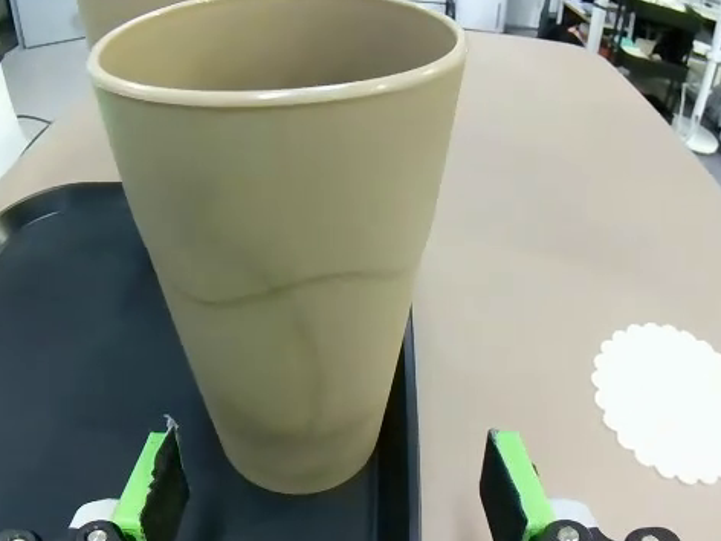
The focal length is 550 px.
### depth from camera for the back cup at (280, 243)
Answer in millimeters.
Looks like 106 mm.

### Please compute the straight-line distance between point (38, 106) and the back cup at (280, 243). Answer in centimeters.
Somewhere around 306.5 cm.

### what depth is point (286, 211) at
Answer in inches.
Its depth is about 4.0 in.

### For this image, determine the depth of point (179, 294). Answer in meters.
About 0.128 m from the camera.

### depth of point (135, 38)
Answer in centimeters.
The depth is 12.5 cm.

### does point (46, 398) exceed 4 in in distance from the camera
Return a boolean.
true

